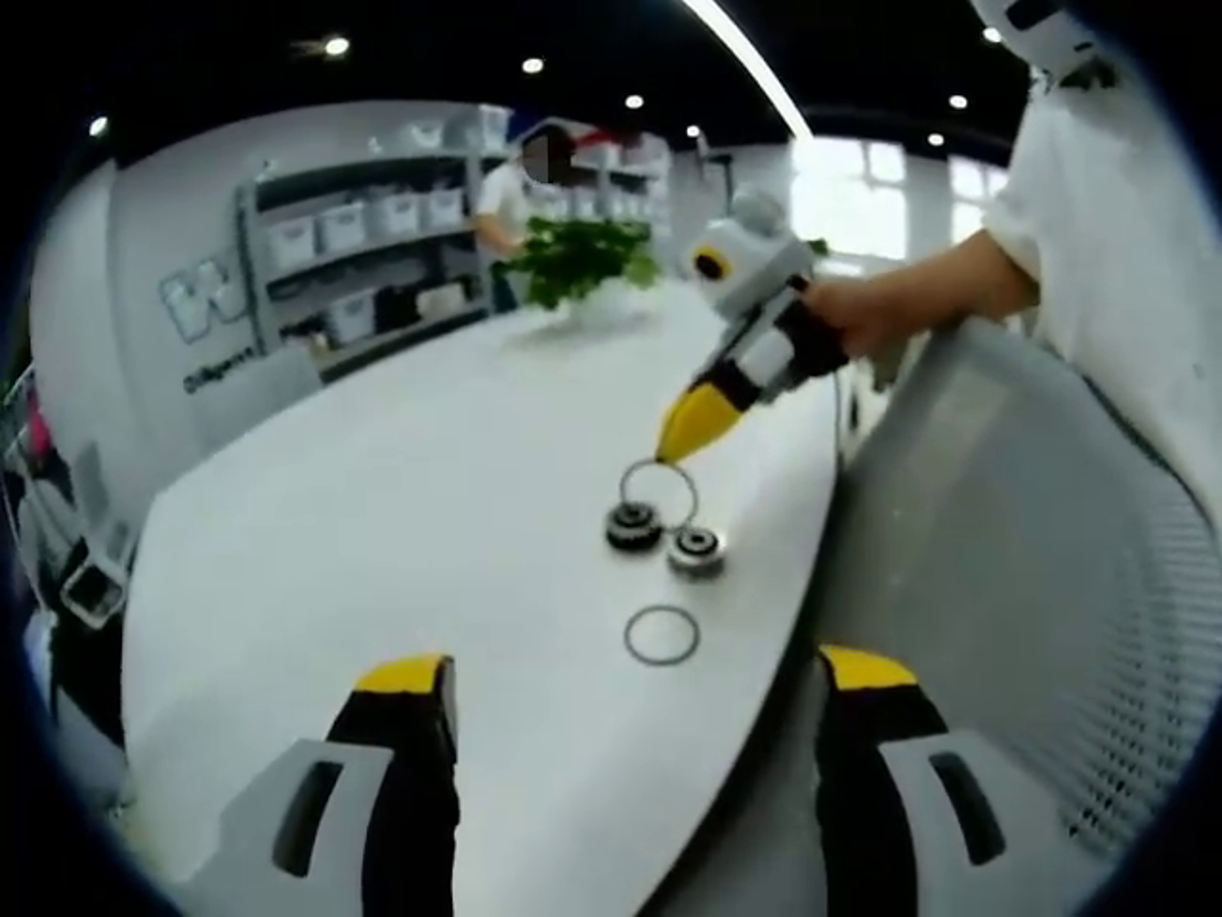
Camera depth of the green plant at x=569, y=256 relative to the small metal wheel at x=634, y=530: farther.
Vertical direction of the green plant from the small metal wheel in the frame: up
